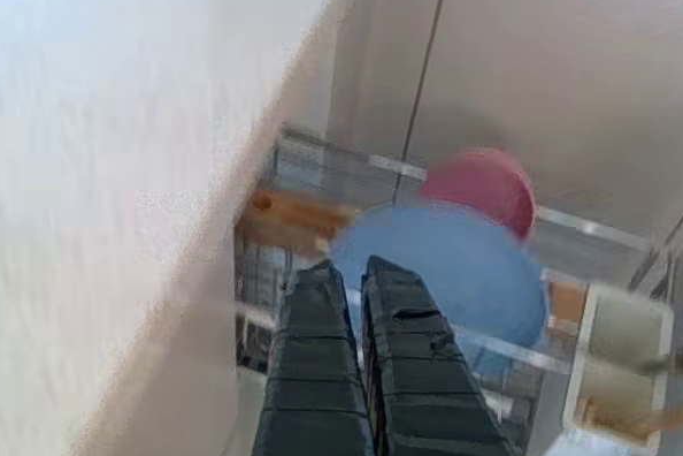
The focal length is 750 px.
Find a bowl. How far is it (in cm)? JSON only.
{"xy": [484, 190], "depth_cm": 69.1}
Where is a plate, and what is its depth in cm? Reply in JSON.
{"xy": [454, 271], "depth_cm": 62.8}
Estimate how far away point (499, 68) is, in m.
0.749
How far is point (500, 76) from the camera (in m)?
0.756
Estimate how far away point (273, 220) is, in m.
0.717
